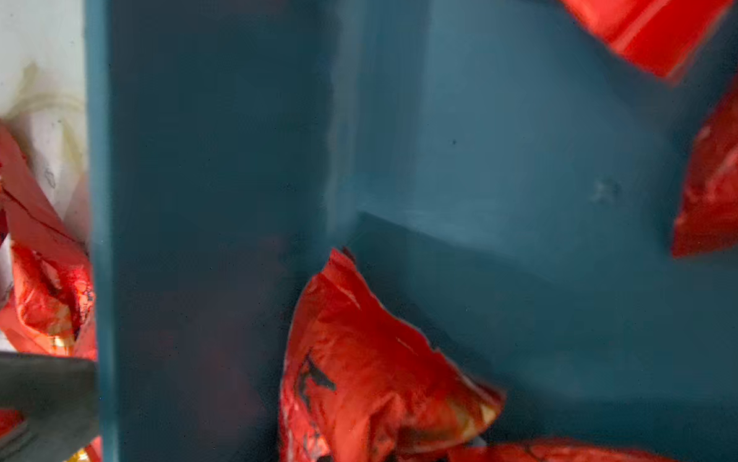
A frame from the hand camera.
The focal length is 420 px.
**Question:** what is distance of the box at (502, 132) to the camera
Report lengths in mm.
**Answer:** 105 millimeters

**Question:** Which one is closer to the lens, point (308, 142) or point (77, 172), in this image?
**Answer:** point (308, 142)

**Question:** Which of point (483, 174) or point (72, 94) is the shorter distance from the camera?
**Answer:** point (483, 174)

